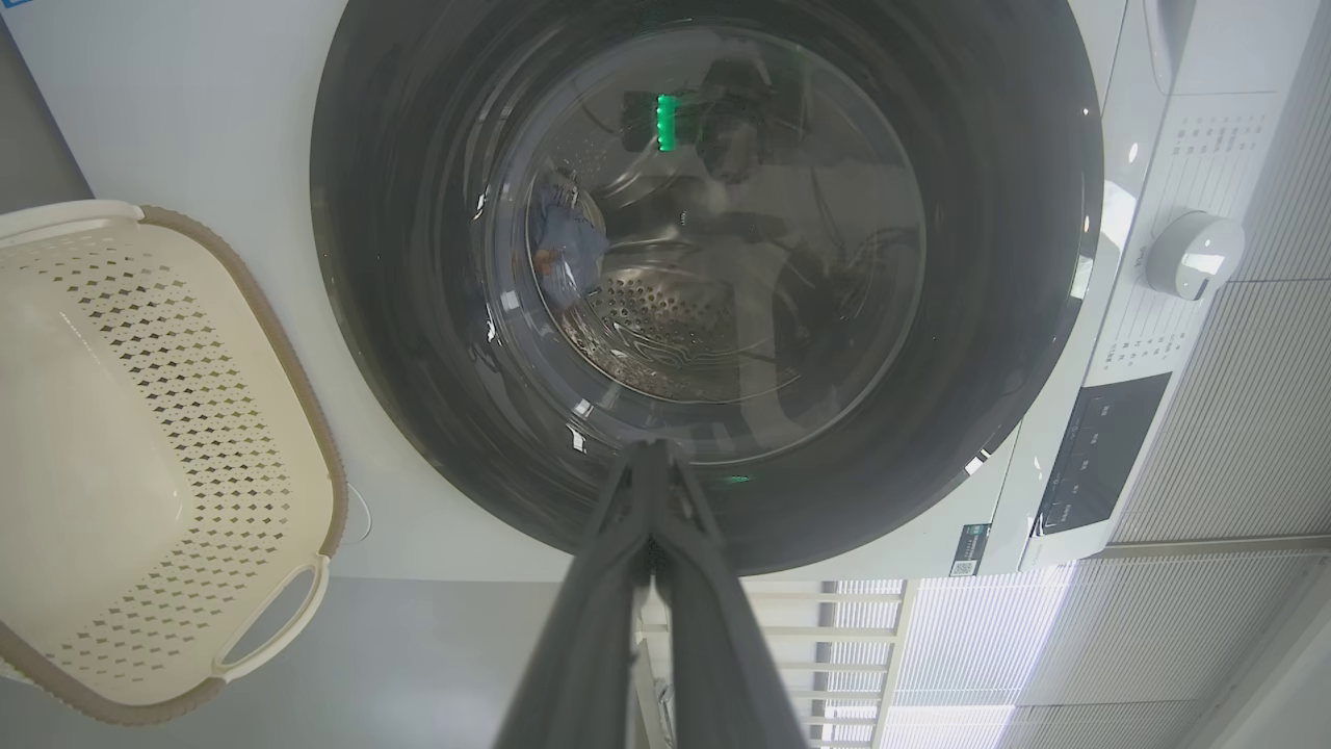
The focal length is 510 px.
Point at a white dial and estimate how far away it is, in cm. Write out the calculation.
Position in the image: (1194, 258)
Edges: (1182, 298), (1207, 214)
Span in pixels = √((1207 − 1182)² + (298 − 214)²) = 88 px
True span ≈ 5.4 cm
Distance = focal length × true span ÷ span in pixels = 510 × 5.4 ÷ 88 = 31.3 cm
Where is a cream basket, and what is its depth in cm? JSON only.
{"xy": [173, 490], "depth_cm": 39.0}
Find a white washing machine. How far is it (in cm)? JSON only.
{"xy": [196, 97], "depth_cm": 30.1}
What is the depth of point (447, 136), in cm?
28.4
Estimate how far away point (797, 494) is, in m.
0.382
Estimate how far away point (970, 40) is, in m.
0.250
